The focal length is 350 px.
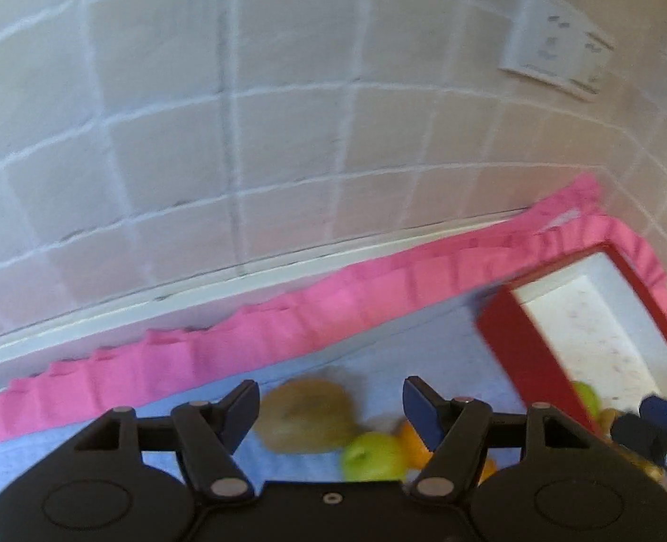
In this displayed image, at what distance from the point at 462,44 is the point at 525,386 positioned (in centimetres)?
27.7

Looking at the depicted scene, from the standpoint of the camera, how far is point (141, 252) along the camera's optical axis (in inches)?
9.10

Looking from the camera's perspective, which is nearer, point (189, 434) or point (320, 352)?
point (189, 434)

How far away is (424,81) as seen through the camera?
21.8 cm

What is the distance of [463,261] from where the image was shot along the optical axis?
34.0 cm

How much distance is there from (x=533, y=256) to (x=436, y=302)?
157 millimetres

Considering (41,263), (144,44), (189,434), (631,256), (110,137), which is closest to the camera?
(189,434)

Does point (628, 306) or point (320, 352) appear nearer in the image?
point (320, 352)

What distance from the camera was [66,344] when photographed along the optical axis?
233 millimetres

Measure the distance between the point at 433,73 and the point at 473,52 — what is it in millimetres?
38

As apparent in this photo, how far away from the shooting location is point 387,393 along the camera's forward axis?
10.40 inches

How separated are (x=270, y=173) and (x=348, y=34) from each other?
0.107 m

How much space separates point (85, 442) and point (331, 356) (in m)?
0.223

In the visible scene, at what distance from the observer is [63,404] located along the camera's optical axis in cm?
20.3

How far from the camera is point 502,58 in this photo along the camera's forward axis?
21.8cm

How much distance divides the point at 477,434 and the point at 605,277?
0.419 m

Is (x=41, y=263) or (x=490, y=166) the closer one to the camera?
(x=41, y=263)

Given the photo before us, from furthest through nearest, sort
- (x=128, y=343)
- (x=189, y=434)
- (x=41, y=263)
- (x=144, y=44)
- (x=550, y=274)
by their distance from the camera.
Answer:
(x=550, y=274) > (x=128, y=343) > (x=41, y=263) > (x=144, y=44) > (x=189, y=434)

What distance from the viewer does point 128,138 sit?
0.168 m

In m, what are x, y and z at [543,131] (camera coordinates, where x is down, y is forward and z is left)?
(-0.151, 0.302, -0.218)

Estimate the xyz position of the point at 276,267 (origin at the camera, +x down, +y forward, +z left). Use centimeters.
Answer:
(-0.4, 30.6, 5.0)

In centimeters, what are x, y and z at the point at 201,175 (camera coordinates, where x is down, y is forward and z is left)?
(-6.3, 21.1, 8.4)

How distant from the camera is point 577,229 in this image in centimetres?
40.6
